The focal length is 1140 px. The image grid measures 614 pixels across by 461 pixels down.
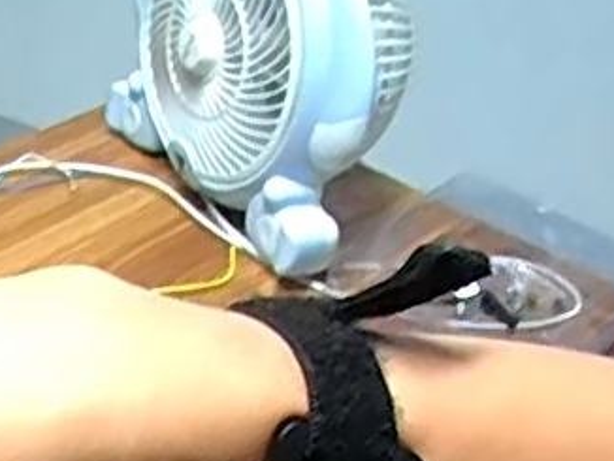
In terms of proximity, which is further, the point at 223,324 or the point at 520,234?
the point at 520,234

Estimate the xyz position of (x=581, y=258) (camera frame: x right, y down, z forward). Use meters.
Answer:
(0.192, 0.020, 0.830)

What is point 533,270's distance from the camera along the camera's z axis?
2.697 feet

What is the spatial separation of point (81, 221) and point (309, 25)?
22.3 cm

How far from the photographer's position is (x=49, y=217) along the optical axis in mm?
815

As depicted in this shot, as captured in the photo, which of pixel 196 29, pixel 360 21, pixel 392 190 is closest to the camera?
pixel 360 21

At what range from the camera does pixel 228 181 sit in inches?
32.09

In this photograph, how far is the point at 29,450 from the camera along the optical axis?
19.9 centimetres

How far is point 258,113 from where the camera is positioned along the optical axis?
76.8 cm

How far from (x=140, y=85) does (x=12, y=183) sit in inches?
5.04

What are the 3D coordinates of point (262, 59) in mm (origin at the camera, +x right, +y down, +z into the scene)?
(-30, -115, 761)

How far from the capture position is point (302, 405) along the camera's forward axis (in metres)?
0.227

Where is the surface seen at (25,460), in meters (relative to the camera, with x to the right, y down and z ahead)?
(-0.050, 0.041, 0.198)

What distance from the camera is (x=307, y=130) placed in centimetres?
74.5

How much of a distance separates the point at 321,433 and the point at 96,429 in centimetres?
4.5

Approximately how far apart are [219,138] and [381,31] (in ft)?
0.440

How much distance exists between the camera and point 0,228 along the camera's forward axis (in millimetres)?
795

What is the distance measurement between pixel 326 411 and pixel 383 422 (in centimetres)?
1.4

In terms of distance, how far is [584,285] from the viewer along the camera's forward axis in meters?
0.827

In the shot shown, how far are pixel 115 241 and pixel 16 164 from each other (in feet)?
0.378

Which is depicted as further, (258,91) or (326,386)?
(258,91)

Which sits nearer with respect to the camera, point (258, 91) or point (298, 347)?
point (298, 347)

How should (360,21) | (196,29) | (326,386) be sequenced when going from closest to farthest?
1. (326,386)
2. (360,21)
3. (196,29)
